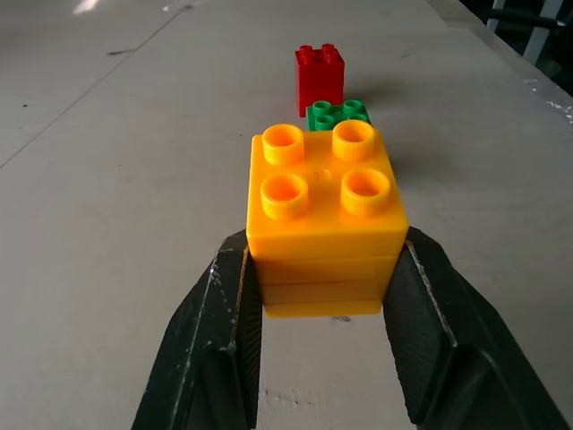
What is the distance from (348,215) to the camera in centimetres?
7.4

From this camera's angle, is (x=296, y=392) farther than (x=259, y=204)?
Yes

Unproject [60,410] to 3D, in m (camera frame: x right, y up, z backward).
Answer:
(-0.080, -0.069, -0.123)

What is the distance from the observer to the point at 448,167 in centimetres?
20.2

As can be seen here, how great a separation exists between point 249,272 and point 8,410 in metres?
0.119

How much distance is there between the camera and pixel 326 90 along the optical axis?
0.241 m

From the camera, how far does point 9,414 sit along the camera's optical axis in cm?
12.3

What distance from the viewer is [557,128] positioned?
227mm

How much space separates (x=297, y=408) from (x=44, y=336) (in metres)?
0.109

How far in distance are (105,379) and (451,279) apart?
127 millimetres

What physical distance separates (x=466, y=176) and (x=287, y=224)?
160 mm

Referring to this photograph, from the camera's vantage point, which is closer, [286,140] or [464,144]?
[286,140]

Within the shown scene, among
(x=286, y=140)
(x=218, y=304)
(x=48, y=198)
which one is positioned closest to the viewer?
(x=218, y=304)

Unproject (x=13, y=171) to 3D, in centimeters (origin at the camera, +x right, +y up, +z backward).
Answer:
(-18.0, 2.9, -22.9)

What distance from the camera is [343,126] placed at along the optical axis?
8.5 centimetres

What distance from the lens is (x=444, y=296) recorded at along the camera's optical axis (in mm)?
64

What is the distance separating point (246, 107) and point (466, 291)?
0.236 metres

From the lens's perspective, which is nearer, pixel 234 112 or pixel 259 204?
pixel 259 204

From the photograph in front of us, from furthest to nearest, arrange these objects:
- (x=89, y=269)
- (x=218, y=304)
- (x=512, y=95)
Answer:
(x=512, y=95), (x=89, y=269), (x=218, y=304)

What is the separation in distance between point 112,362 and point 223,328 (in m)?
0.098

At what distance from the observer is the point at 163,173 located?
0.217 meters

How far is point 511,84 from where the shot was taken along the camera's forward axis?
0.276 metres

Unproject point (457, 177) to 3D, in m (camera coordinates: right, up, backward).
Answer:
(0.095, 0.021, -0.196)
